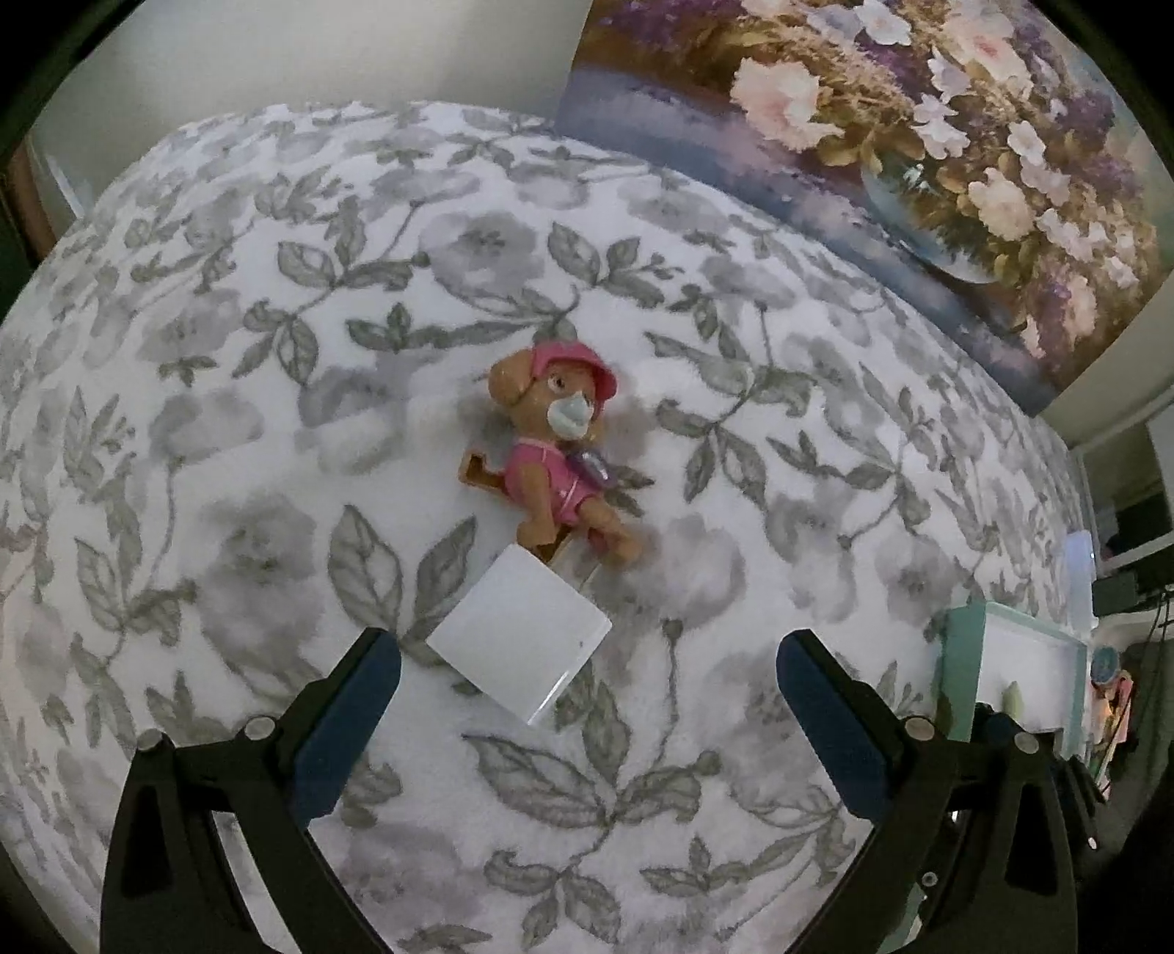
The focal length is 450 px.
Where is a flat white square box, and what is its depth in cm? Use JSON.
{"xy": [519, 646], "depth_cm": 12.8}
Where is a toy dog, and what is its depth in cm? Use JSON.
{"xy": [560, 448], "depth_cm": 15.0}
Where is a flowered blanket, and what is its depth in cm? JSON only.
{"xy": [221, 412], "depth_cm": 14.7}
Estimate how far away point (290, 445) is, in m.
0.15
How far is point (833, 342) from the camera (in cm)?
24.2
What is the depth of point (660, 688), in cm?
15.6
